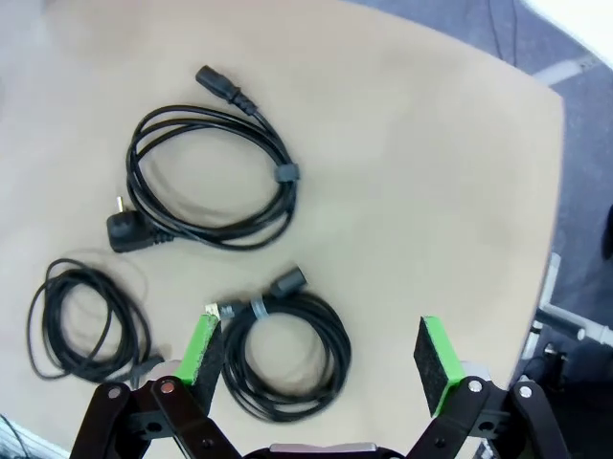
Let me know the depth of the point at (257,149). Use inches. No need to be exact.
around 12 in
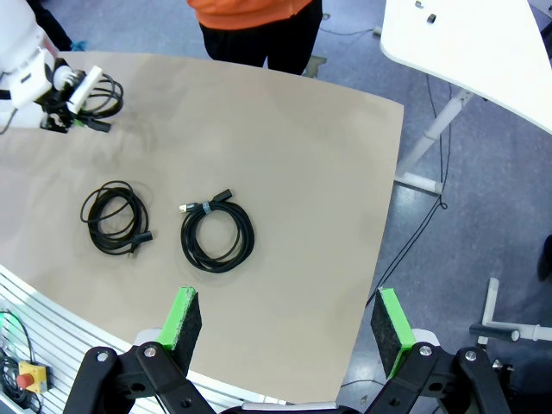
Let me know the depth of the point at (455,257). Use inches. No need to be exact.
around 54 in
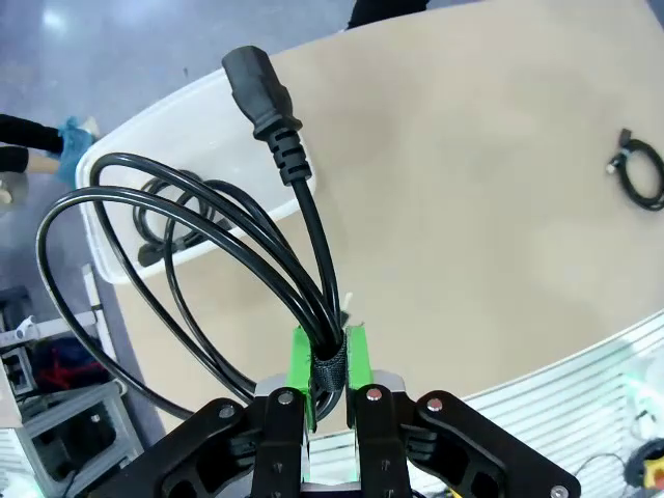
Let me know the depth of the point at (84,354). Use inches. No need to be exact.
around 57 in
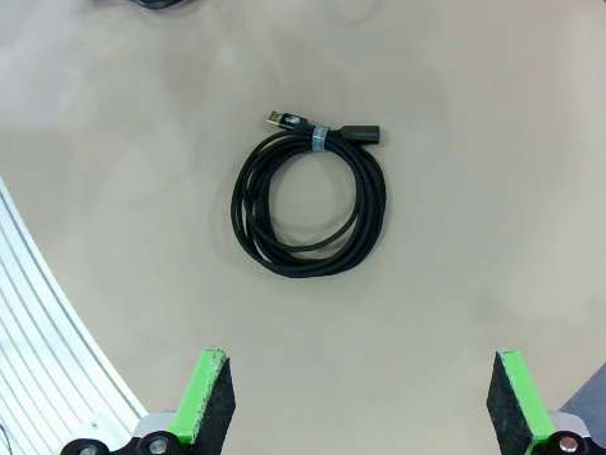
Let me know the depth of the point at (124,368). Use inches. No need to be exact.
around 16 in
